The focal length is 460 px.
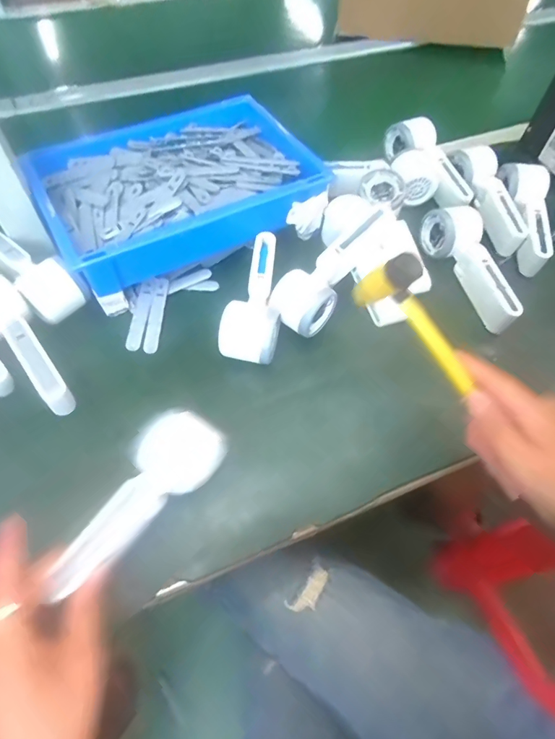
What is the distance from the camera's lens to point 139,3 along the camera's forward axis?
921 millimetres

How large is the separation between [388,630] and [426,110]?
104.1 centimetres

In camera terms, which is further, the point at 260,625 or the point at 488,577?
the point at 488,577

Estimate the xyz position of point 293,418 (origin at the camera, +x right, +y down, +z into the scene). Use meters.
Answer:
(0.015, 0.048, 0.453)

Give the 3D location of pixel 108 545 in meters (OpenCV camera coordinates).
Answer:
(-0.130, 0.135, 0.353)

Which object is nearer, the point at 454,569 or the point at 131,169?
the point at 131,169

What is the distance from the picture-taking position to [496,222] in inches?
23.62

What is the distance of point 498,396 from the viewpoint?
0.345 metres

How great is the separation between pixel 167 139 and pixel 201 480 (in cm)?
42.4

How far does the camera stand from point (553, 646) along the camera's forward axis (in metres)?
0.850

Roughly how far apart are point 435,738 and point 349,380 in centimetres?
32.8

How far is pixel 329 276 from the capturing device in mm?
496

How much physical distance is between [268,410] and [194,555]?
14.7cm

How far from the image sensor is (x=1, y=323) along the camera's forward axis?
458 millimetres

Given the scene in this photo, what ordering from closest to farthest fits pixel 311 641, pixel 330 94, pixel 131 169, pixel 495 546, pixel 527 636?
pixel 311 641 → pixel 131 169 → pixel 527 636 → pixel 495 546 → pixel 330 94

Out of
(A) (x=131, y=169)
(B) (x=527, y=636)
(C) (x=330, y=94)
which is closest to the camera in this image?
(A) (x=131, y=169)

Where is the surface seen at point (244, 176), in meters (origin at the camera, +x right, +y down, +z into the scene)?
(-0.039, -0.229, 0.544)

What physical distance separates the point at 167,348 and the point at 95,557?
0.221 meters

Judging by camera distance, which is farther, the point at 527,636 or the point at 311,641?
the point at 527,636

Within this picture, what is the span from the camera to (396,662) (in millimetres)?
436

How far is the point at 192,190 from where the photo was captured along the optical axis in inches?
20.47

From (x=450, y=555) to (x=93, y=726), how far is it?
875 mm

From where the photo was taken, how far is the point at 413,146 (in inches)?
24.79
